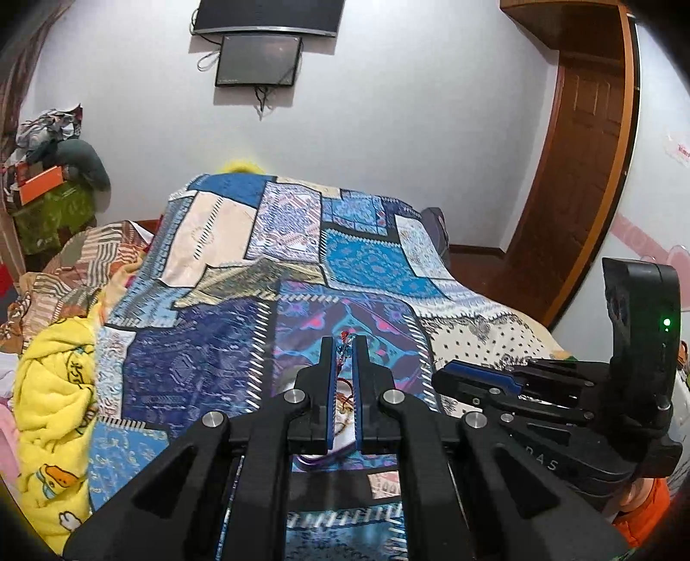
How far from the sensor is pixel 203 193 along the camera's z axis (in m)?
0.580

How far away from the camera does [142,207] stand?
46.96 inches

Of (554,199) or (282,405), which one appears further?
(554,199)

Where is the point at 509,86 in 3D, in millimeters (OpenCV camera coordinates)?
(1168, -1364, 1241)

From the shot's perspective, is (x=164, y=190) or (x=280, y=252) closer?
(x=280, y=252)

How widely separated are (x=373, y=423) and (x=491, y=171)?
206.8cm

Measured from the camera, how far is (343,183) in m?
1.485

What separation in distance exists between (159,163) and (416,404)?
1.615 metres

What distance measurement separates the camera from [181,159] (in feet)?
3.713

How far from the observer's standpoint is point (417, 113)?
1.302 metres

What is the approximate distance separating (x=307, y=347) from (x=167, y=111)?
1461 mm

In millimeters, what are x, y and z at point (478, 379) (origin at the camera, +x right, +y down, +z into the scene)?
(79, 61, 137)

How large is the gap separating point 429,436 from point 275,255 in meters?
0.522

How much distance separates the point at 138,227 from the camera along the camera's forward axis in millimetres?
708

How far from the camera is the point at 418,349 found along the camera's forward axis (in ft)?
1.057

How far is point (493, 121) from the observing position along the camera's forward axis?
1395mm

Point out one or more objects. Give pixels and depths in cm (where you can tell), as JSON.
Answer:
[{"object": "wooden door", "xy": [582, 173]}, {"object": "yellow duck-print blanket", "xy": [52, 389]}, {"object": "dark screen", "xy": [258, 61], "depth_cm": 89.1}, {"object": "pale wall", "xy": [410, 108], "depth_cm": 127.8}, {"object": "bed", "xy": [302, 259]}]

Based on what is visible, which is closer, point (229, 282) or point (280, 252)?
point (229, 282)
